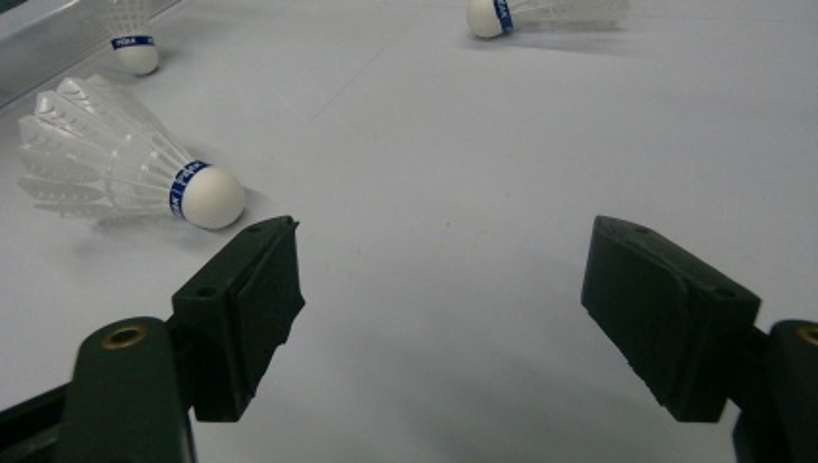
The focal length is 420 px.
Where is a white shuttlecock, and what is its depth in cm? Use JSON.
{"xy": [109, 166], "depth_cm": 16.3}
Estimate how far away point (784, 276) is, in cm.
12.4
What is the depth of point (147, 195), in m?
0.167
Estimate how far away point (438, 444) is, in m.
0.111
